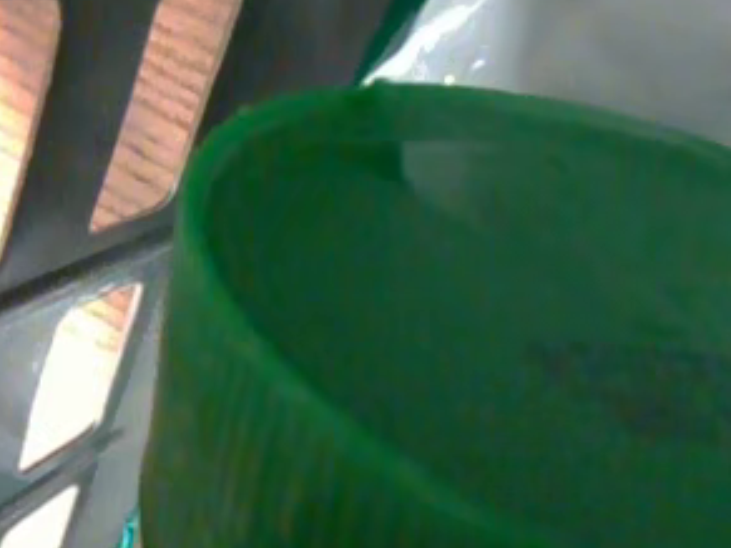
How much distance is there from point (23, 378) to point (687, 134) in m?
0.071

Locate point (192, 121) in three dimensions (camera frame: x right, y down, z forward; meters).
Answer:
(-0.017, -0.015, 0.086)

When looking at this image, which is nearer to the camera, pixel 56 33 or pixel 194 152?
pixel 56 33

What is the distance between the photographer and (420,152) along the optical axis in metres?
0.088

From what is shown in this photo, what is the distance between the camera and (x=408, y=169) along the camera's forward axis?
89 millimetres

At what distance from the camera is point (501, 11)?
81mm

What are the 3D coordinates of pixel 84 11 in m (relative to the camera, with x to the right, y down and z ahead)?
(-0.020, -0.019, 0.064)

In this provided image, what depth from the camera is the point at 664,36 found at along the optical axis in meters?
0.076

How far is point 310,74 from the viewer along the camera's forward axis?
91mm

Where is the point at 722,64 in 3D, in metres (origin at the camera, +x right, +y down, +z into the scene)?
(0.034, -0.020, 0.075)

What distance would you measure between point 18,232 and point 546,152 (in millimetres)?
49

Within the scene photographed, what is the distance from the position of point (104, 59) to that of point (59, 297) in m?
0.026

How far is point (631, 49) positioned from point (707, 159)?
13 millimetres

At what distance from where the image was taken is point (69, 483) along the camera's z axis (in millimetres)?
114

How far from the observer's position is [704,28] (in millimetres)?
74

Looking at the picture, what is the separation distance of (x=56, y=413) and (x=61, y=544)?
35 millimetres

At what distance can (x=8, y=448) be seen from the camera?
0.094 m

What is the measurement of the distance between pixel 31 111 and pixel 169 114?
0.018m

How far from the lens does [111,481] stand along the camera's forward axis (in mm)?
126
